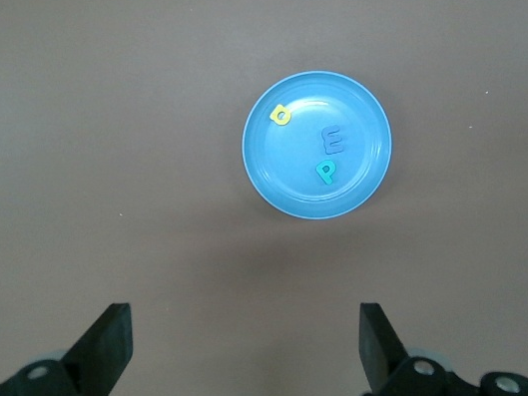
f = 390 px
Relative to my fingers, the blue plate at (315, 140) is on my right.
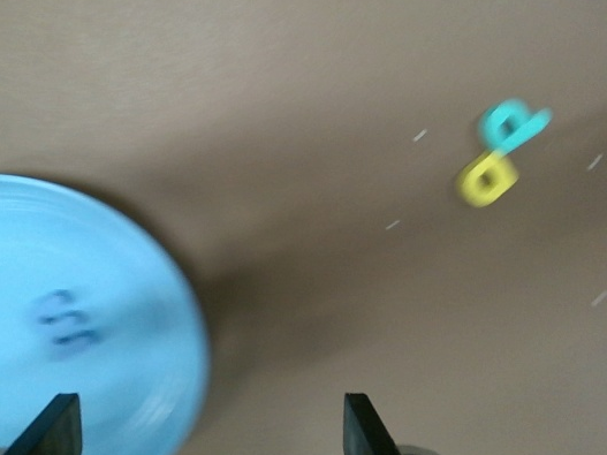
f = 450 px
Relative to my fingers, the blue plate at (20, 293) is on my left.
